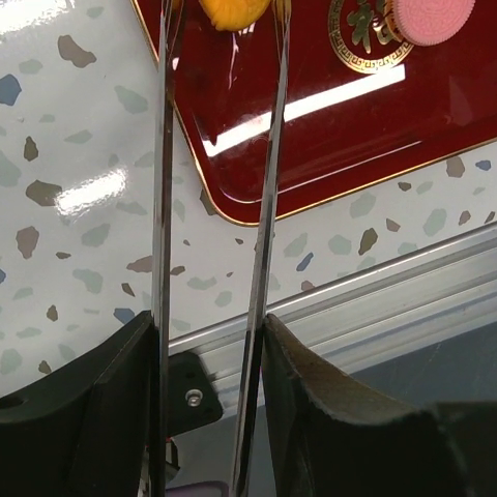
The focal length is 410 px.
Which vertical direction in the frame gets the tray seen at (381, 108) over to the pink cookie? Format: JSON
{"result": "up"}
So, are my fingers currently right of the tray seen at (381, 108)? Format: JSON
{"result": false}
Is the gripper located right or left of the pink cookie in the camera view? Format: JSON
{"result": "left"}
